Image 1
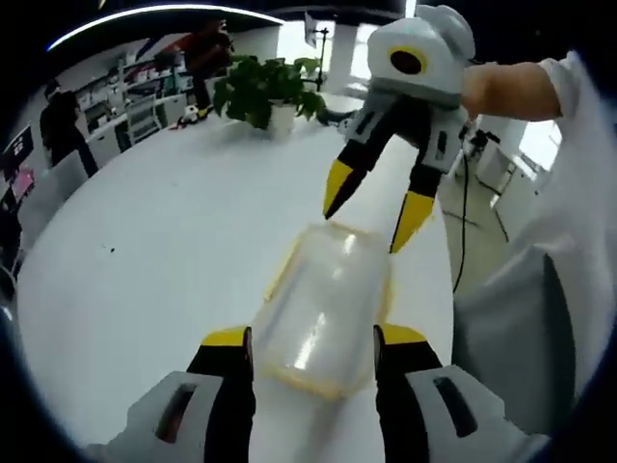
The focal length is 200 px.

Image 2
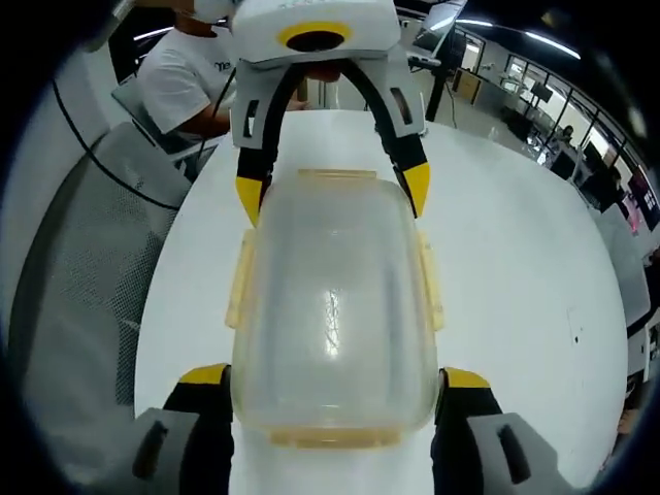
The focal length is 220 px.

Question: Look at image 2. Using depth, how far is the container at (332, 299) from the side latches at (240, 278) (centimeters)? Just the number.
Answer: 5.4

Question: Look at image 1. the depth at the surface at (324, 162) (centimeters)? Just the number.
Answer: 50.6

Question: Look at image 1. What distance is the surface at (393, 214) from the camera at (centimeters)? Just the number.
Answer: 38.9

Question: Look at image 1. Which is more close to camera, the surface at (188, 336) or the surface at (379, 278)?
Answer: surface at (188, 336)

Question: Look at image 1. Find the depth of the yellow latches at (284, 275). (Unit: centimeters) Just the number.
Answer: 27.2

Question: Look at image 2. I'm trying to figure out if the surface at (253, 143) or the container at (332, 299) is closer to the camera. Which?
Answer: container at (332, 299)

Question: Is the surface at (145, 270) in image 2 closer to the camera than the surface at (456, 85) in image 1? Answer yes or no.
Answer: No

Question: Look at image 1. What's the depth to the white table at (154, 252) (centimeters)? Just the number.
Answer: 26.5

